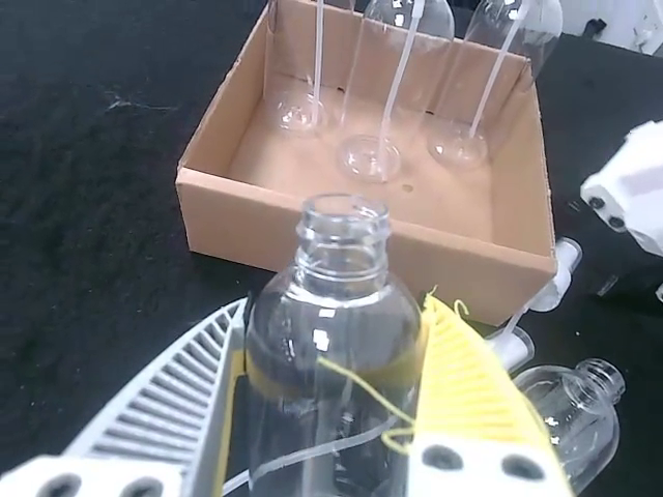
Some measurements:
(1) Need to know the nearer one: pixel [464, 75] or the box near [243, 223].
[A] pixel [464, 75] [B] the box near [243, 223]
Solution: [B]
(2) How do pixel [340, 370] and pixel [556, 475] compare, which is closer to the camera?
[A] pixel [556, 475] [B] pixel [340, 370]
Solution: [A]
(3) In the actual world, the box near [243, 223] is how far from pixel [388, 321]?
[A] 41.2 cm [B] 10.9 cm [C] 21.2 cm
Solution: [B]
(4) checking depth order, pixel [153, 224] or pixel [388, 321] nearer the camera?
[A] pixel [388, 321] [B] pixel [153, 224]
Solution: [A]
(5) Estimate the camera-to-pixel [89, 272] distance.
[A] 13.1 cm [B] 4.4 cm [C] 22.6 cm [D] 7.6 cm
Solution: [C]
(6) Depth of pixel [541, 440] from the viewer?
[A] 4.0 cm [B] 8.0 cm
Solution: [B]
